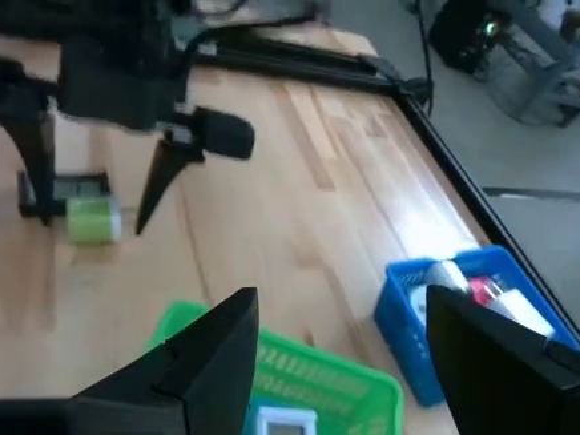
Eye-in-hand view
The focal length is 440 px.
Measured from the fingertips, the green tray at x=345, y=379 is 18.4 cm away.
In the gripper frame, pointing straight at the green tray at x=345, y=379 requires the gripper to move down.
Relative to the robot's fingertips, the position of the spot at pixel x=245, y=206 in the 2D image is higher.
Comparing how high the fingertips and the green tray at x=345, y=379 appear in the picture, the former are higher.
